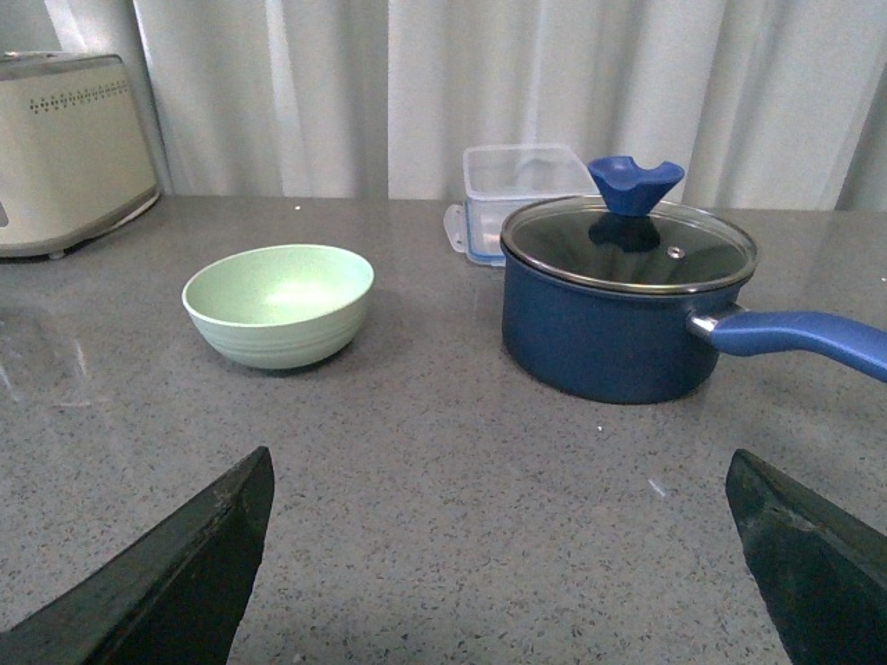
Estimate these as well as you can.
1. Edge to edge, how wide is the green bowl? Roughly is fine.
Maybe 5 inches.
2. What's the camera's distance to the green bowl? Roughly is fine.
The camera is 18 inches from the green bowl.
